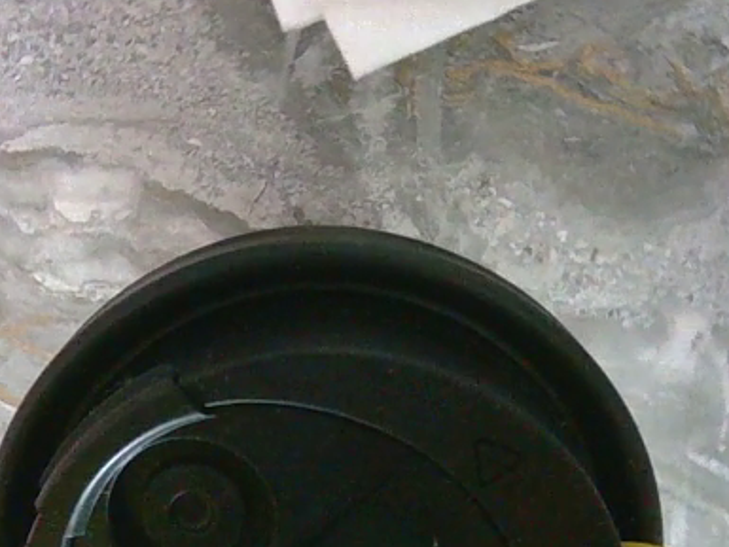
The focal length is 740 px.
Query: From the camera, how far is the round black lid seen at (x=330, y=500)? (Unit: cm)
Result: Its depth is about 8.0 centimeters.
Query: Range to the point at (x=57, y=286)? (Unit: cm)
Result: 20.1 centimeters.
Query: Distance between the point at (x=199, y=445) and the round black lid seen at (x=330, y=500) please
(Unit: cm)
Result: Around 1.5 centimeters.
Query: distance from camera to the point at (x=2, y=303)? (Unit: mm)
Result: 200 millimeters from the camera.
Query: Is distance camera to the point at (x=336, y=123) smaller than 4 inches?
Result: no
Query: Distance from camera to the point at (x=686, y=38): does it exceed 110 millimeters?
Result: yes
